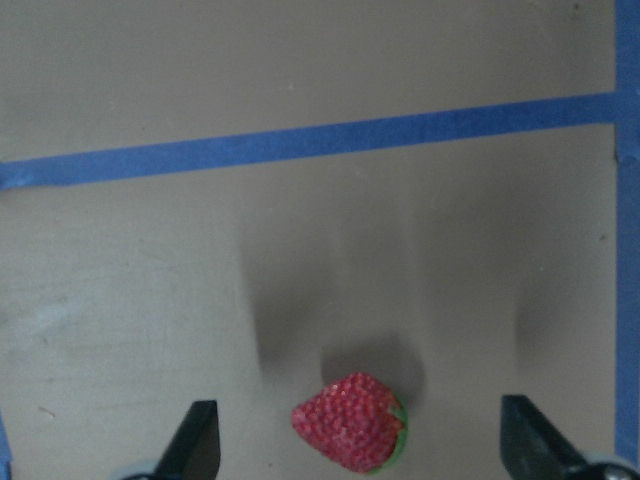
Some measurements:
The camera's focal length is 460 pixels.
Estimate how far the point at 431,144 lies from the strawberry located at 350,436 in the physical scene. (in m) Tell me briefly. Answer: About 0.100 m, straight-line.
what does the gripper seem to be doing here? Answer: probably picking up or placing a strawberry
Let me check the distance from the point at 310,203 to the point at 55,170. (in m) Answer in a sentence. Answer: I'd say 0.085 m.
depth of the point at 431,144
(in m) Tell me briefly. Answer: Around 0.159 m.
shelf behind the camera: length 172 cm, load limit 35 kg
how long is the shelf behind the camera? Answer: the shelf is 172 cm long.
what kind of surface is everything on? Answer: a plain grayish surface with blue tape
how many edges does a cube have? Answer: twelve edges
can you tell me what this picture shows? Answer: a red strawberry with a bit of green at one end sits between two dark gripper fingers on a dull grayish surface marked with blue tape.
